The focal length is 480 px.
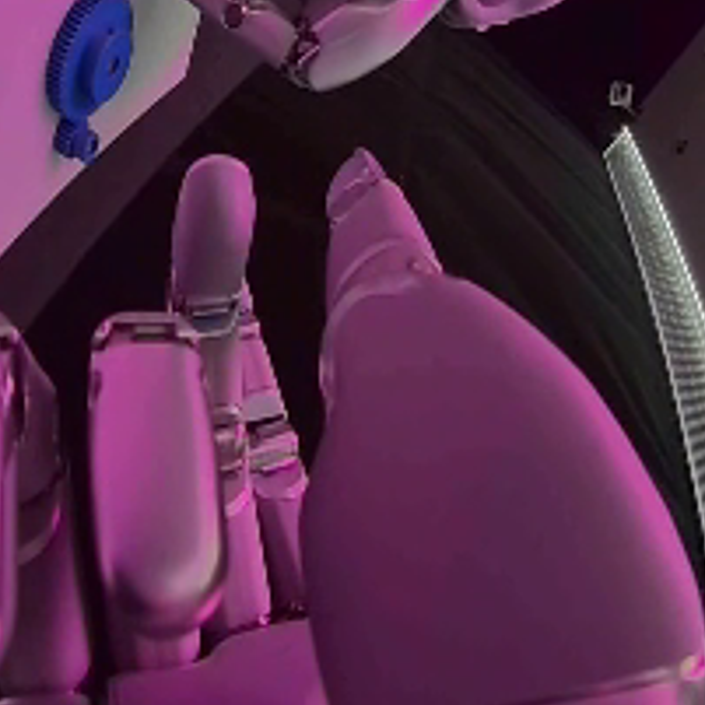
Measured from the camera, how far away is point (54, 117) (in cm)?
21.8

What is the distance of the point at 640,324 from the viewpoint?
1.816 meters

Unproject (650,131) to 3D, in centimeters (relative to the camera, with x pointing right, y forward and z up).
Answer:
(182.0, 242.5, 106.8)

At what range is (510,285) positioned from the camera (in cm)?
131.8

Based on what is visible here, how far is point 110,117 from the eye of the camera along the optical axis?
287 millimetres

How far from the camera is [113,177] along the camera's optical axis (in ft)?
1.137

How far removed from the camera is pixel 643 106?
8.334ft

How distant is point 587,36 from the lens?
95.06 inches

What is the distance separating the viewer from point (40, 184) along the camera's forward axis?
0.769 ft

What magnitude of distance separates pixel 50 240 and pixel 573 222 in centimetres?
200.0

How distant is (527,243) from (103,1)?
150.4cm

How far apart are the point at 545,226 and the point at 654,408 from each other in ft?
2.237

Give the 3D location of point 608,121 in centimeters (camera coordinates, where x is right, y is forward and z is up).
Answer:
(167.2, 267.7, 120.0)

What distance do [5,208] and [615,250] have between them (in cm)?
237.2

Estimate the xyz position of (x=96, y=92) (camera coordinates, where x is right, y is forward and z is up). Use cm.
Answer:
(-13.5, 21.3, 10.9)

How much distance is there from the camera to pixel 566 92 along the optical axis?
262.6 centimetres
